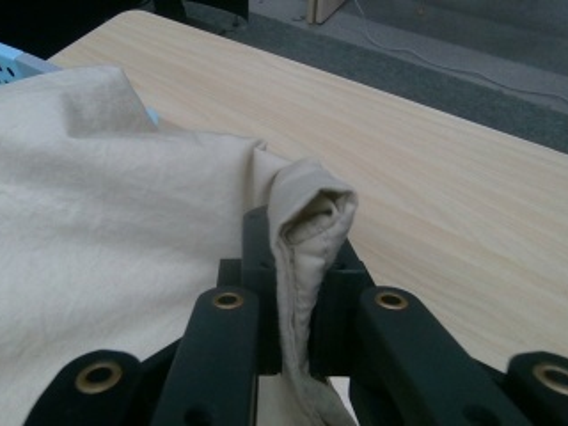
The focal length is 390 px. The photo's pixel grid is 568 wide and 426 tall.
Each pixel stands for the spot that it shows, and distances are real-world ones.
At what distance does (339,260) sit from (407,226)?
0.21 metres

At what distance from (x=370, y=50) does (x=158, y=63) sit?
134.8 cm

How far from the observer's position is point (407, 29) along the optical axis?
1.65m

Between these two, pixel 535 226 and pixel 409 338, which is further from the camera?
pixel 535 226

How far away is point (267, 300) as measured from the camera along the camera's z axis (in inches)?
3.04

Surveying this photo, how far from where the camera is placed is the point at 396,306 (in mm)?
71

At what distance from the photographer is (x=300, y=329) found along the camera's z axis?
0.08m

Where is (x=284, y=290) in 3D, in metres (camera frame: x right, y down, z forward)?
(0.000, 0.016, 0.079)

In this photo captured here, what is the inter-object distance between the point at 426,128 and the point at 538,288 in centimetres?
15.2

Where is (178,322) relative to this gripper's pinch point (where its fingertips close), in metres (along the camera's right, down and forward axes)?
(-0.050, 0.046, 0.071)

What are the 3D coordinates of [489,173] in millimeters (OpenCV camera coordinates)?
(158, -31, 314)

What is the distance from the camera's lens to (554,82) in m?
1.46

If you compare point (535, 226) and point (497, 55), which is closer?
point (535, 226)

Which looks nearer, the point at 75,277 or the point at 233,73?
the point at 75,277

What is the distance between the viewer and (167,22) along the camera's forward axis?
44.7cm

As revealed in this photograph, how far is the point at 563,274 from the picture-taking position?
26.5cm

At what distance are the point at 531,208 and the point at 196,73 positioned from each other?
0.32 meters

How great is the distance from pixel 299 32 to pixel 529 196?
60.45 inches

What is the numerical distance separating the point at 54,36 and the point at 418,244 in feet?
4.47

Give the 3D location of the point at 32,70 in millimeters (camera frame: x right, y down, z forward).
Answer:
(-181, -103, 261)

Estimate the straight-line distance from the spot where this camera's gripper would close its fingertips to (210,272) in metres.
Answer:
0.08

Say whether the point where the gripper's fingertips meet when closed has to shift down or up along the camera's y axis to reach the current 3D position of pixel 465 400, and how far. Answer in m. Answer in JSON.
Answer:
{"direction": "down", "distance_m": 0.016}

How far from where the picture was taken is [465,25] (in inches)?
65.66

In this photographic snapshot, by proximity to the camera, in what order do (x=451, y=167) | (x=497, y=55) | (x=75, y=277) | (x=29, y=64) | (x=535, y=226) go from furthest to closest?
(x=497, y=55), (x=451, y=167), (x=535, y=226), (x=29, y=64), (x=75, y=277)

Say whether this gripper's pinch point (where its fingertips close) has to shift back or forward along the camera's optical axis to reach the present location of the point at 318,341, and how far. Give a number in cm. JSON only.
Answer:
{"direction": "back", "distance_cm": 3.4}

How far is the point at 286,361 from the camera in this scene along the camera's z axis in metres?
0.08

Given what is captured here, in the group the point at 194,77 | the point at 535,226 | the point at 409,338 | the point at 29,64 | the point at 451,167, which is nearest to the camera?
the point at 409,338
